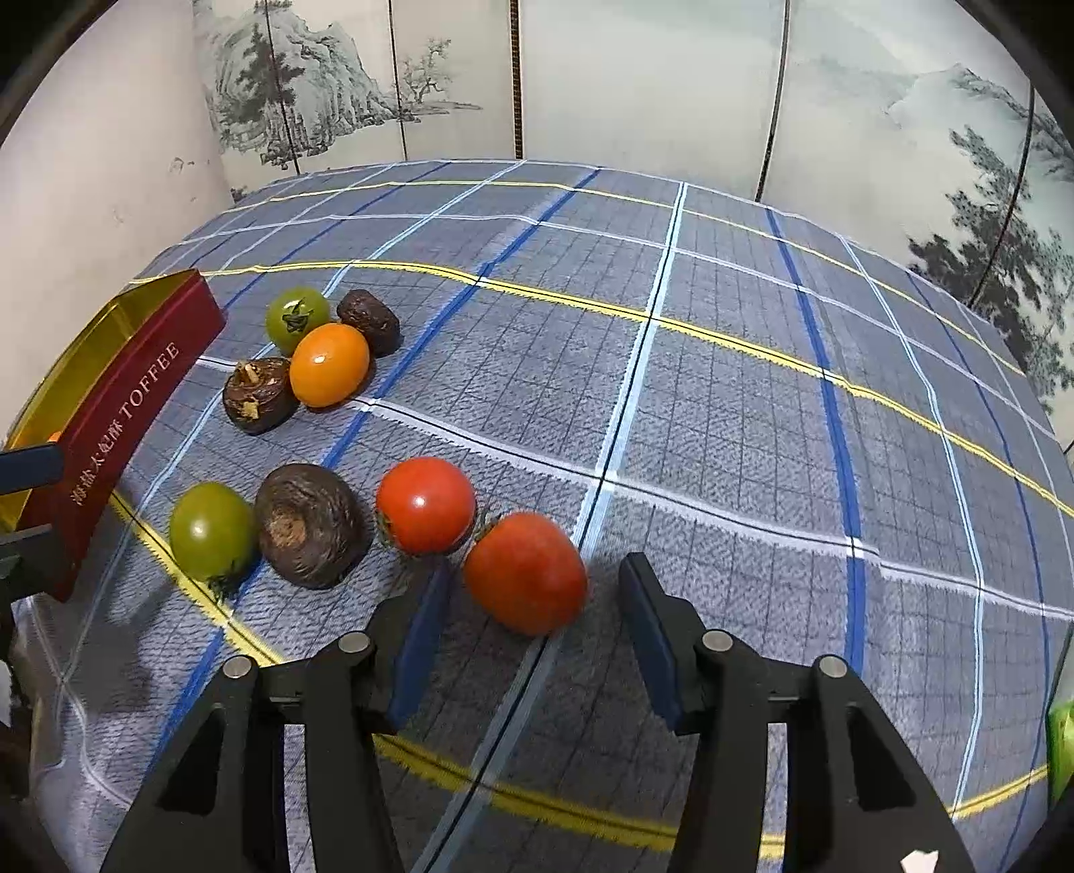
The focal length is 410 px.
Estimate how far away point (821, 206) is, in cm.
52.3
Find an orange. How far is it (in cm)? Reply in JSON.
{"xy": [329, 362], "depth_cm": 15.5}
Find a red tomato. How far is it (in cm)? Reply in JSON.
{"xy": [523, 571], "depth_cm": 10.0}
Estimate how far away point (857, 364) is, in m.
0.192
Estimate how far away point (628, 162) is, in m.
0.646
